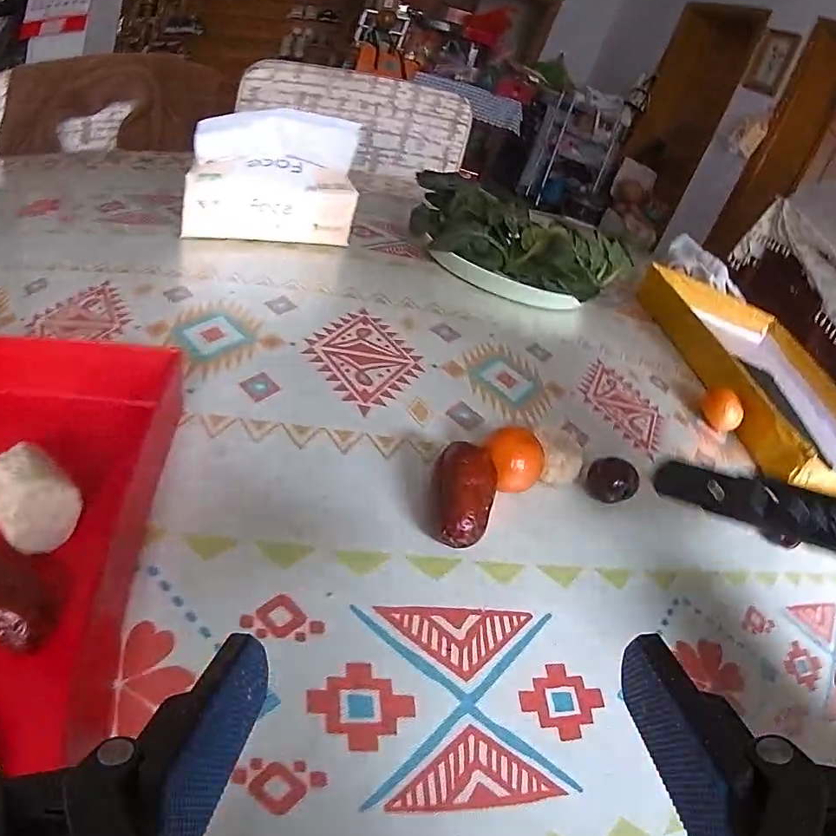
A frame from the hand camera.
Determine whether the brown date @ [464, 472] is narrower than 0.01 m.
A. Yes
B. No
B
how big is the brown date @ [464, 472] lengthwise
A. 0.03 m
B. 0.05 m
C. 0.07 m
B
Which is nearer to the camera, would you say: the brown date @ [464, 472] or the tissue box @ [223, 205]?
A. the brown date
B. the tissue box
A
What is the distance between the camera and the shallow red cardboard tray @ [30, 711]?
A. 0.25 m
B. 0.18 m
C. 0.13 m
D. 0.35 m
C
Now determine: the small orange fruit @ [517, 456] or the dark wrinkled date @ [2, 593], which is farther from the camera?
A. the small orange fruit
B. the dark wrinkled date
A
